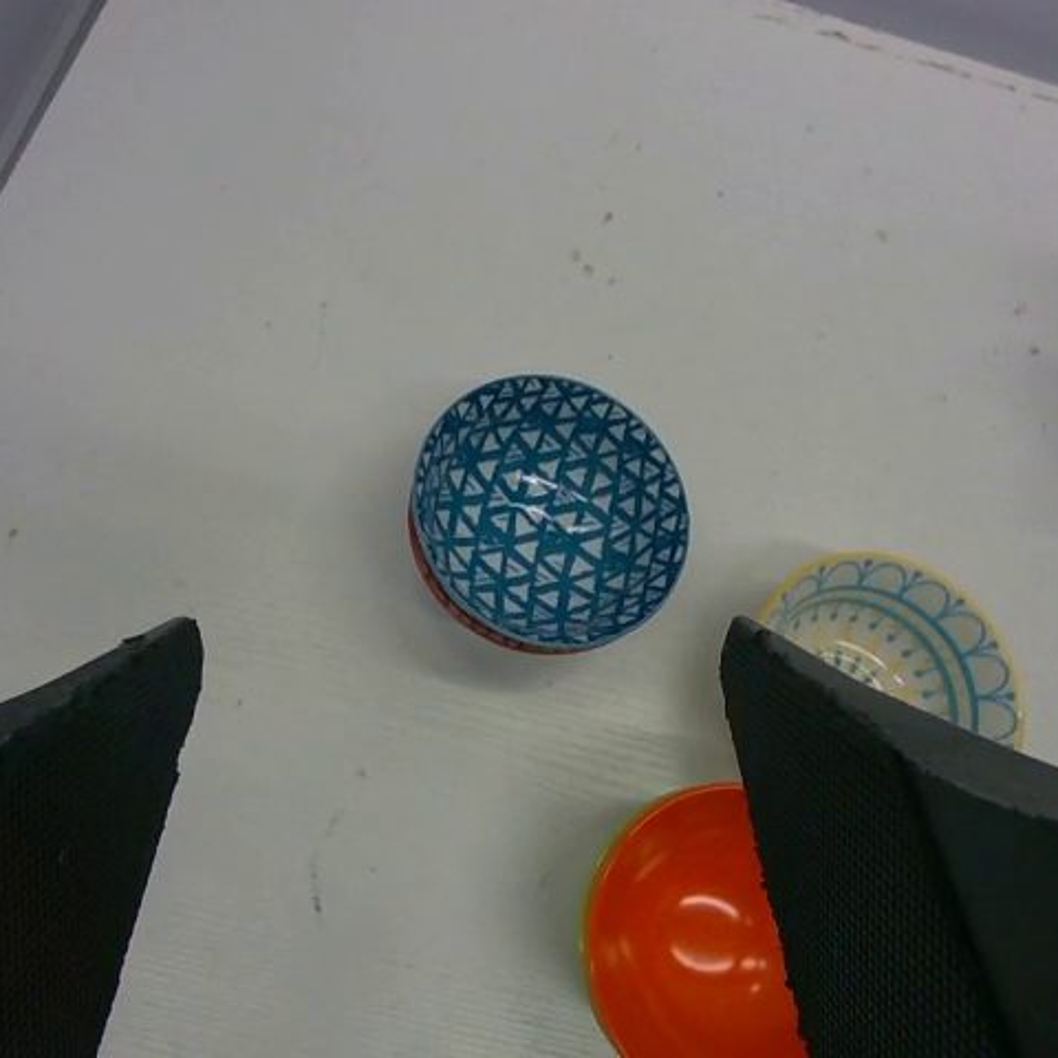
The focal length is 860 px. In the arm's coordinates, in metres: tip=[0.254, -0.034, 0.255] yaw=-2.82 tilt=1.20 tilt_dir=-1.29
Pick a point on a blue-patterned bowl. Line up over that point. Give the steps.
Blue-patterned bowl: at (884, 618)
Going straight down, the gripper lands at: (416, 786)
Gap right in the picture ≈ 0.213 m
Gap up in the picture ≈ 0.073 m
Picture right, in the arm's axes = (cos(yaw), sin(yaw)) = (cos(-2.82), sin(-2.82)) = (-0.949, -0.316)
Picture up, in the arm's axes = (-sin(yaw), cos(yaw)) = (0.316, -0.949)
Move = gap right × picture right + gap up × picture up = 0.213 × (-0.949, -0.316) + 0.073 × (0.316, -0.949) = (-0.179, -0.137) m
Target = tip + move = (0.254, -0.034) + (-0.179, -0.137) = (0.075, -0.171) m
Distance to move = √((-0.179)² + (-0.137)²) = 0.225 m
Lined up already (within 0.02 m)? 0.225 ≥ 0.02, so no
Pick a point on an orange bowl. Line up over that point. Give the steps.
Orange bowl: at (684, 957)
Going straight down, the gripper lands at: (416, 786)
Gap right in the picture ≈ 0.105 m
Gap up in the picture ≈ -0.067 m
Picture right, in the arm's axes = (cos(yaw), sin(yaw)) = (cos(-2.82), sin(-2.82)) = (-0.949, -0.316)
Picture up, in the arm's axes = (-sin(yaw), cos(yaw)) = (0.316, -0.949)
Move = gap right × picture right + gap up × picture up = 0.105 × (-0.949, -0.316) + (-0.067) × (0.316, -0.949) = (-0.121, 0.030) m
Target = tip + move = (0.254, -0.034) + (-0.121, 0.030) = (0.133, -0.004) m
Distance to move = √((-0.121)² + 0.030²) = 0.125 m
Lined up already (within 0.02 m)? 0.125 ≥ 0.02, so no
